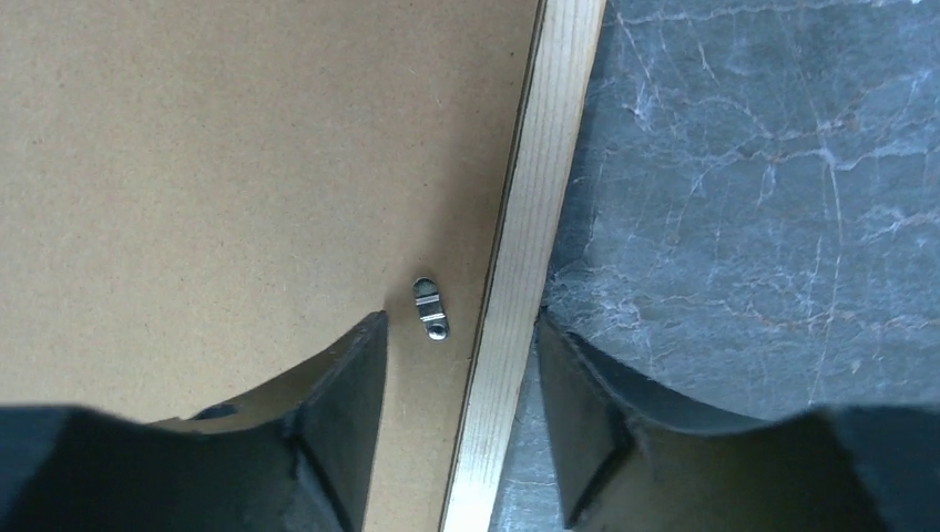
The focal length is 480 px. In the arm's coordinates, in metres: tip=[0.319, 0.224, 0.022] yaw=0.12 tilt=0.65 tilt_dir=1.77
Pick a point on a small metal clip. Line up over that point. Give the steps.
Small metal clip: pixel (429, 305)
Spot straight below the gripper: (463, 315)
Gap right in the picture ≈ -0.011 m
Gap up in the picture ≈ 0.004 m
Picture right, in the arm's axes = (cos(yaw), sin(yaw)) = (cos(0.12), sin(0.12)) = (0.993, 0.120)
Picture up, in the arm's axes = (-sin(yaw), cos(yaw)) = (-0.120, 0.993)
Move = gap right × picture right + gap up × picture up = -0.011 × (0.993, 0.120) + 0.004 × (-0.120, 0.993) = (-0.011, 0.003) m
Goal = tip + move = (0.319, 0.224) + (-0.011, 0.003) = (0.308, 0.227) m
Length of the move = √((-0.011)² + 0.003²) = 0.011 m
Lined up to begin with (within 0.02 m)? 0.011 < 0.02, so yes
